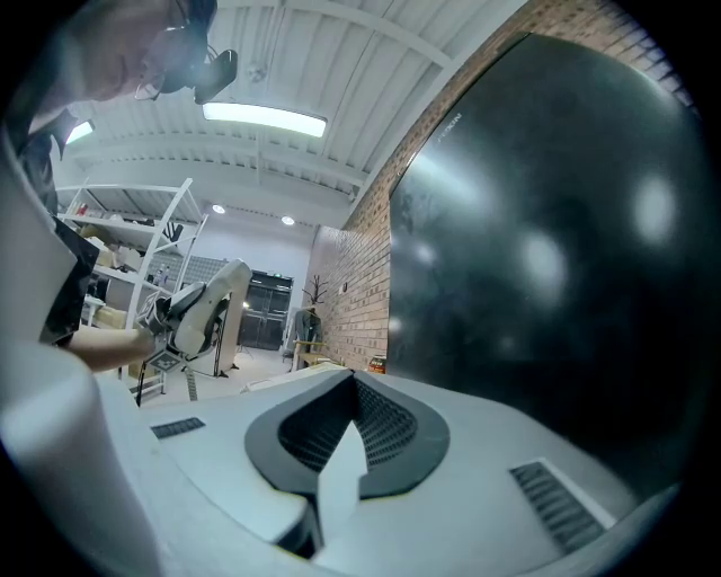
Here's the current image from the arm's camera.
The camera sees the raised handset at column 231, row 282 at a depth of one foot.
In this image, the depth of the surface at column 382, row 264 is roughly four feet.
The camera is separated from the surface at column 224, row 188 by six feet.
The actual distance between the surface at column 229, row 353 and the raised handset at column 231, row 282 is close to ten feet.
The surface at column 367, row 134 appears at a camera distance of five feet.
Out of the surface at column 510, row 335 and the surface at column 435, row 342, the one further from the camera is the surface at column 435, row 342.
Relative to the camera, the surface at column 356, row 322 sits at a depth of four feet.
